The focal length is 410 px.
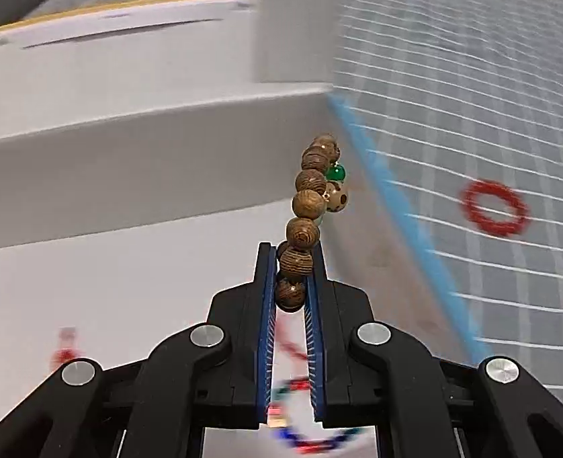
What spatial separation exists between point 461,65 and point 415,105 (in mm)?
167

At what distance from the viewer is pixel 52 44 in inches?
15.71

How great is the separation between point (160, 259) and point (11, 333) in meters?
0.14

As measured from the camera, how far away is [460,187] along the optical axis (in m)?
0.40

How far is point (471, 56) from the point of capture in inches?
22.94

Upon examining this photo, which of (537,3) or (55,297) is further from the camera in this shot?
(537,3)

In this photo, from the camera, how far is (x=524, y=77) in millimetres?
563

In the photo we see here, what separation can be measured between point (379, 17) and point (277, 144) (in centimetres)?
46.5

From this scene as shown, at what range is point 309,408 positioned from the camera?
0.906 feet

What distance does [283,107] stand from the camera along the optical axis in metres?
0.29

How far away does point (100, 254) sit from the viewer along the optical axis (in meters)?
0.33

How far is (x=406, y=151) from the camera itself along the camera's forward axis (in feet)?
1.41

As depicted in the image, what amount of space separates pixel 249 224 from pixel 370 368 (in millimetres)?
288

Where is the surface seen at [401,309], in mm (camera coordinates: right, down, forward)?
(76, 53, 256)

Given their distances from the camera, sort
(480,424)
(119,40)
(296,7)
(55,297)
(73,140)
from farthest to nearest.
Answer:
(119,40)
(296,7)
(55,297)
(73,140)
(480,424)

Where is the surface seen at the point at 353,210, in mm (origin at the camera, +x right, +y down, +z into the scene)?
(52, -13, 294)

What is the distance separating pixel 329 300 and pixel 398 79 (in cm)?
49.8

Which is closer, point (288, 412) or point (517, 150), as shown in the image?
point (288, 412)

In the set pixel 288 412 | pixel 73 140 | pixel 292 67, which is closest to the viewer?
pixel 73 140

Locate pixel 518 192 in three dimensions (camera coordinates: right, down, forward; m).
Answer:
(0.263, -0.032, 0.406)

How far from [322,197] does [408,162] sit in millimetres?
320

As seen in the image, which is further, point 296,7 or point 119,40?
point 119,40

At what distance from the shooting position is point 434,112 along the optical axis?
0.48 metres
